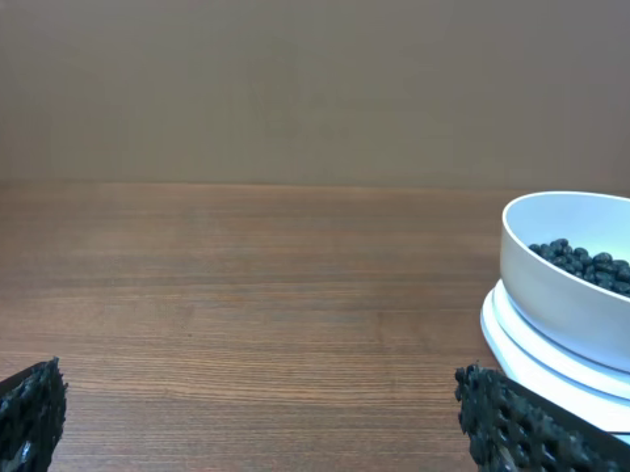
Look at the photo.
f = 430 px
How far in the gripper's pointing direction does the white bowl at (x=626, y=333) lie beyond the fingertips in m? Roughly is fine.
0.12 metres
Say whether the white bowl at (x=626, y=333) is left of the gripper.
no
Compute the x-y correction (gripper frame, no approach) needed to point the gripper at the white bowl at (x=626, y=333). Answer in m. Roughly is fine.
0.20 metres right / 0.08 metres down
